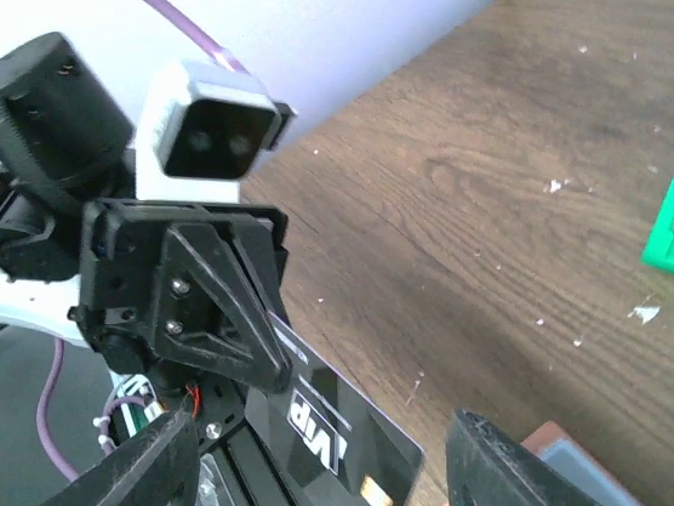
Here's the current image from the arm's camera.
Find how much deeper the spot at (70, 403) is than the spot at (106, 352) in this image.
A. 1.2 in
B. 5.2 in
C. 2.5 in
B. 5.2 in

Does the gap between the lens and the spot at (16, 276) exceed 20 in?
A. Yes
B. No
B. No

how far away is the card near (354, 444) from the camera in this shot
A. 6.0 in
B. 9.0 in
A. 6.0 in

